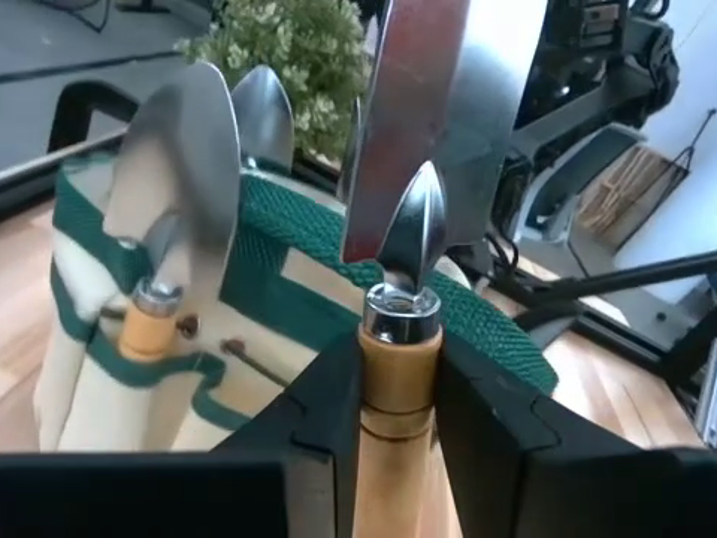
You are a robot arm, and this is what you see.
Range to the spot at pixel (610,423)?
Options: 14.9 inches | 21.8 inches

21.8 inches

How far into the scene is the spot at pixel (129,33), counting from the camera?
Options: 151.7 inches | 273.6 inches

151.7 inches

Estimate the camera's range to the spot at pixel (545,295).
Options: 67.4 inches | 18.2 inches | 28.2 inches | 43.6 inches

28.2 inches

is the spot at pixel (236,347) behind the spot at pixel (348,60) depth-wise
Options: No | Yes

No

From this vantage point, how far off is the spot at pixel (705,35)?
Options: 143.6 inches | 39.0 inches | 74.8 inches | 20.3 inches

143.6 inches

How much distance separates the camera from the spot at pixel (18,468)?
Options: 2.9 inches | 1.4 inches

1.4 inches

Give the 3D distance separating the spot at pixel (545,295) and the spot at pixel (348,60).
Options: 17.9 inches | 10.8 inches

17.9 inches

